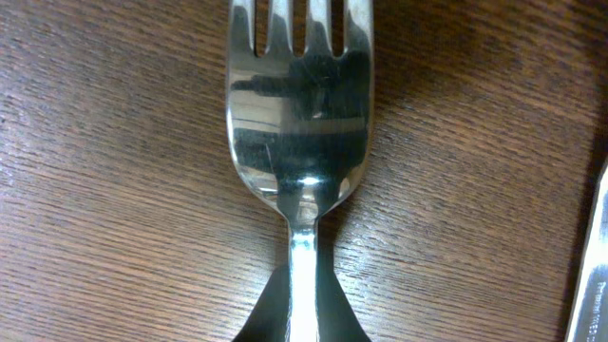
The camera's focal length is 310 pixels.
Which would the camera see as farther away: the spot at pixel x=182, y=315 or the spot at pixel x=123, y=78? the spot at pixel x=182, y=315
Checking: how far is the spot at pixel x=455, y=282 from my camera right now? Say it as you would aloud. four inches
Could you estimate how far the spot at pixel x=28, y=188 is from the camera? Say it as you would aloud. three inches
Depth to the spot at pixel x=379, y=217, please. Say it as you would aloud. three inches
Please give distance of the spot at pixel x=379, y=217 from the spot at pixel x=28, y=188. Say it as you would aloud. four inches
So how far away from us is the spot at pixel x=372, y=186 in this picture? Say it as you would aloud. three inches
